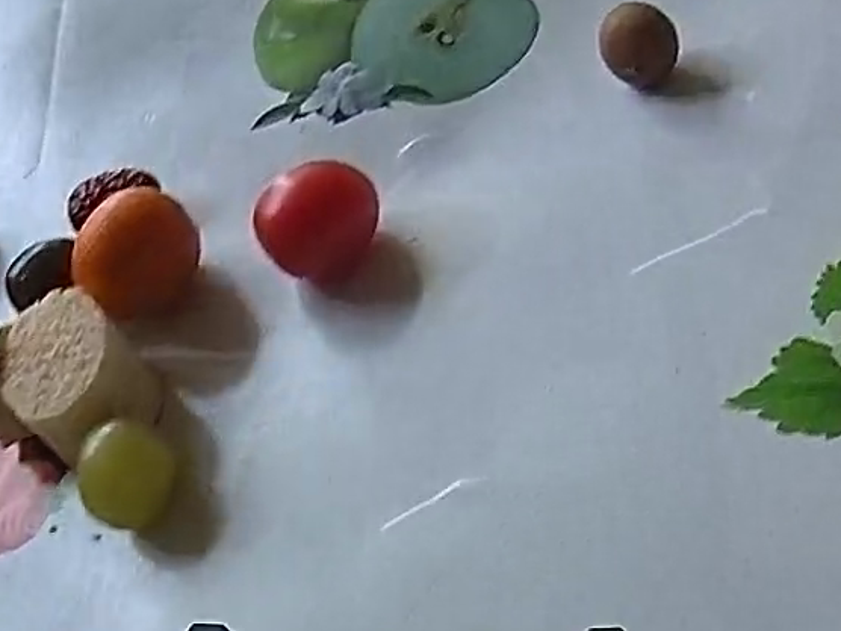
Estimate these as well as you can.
Q1. With y growing downward, would a filter keeping objects whose y is greater than the y of the small round brown fruit at pixel (640, 41) keep the red tomato at pixel (312, 218)?
A) no
B) yes
A1. B) yes

Q2. To slide the green grape at pixel (127, 465) horizontally in the image until it touches the red tomato at pixel (312, 218), which way does the green grape at pixel (127, 465) move, left or right?
A) right
B) left
A2. A) right

Q3. Ranked by vertical place in the image, with rank 1 nearest the top edge, which of the green grape at pixel (127, 465) or the red tomato at pixel (312, 218) has the lower-numbered rank?
A) the red tomato
B) the green grape
A3. A) the red tomato

Q4. If a pointer landed on the green grape at pixel (127, 465) when it was meant for the red tomato at pixel (312, 218), which direction would correct it, left or right?
A) right
B) left
A4. A) right

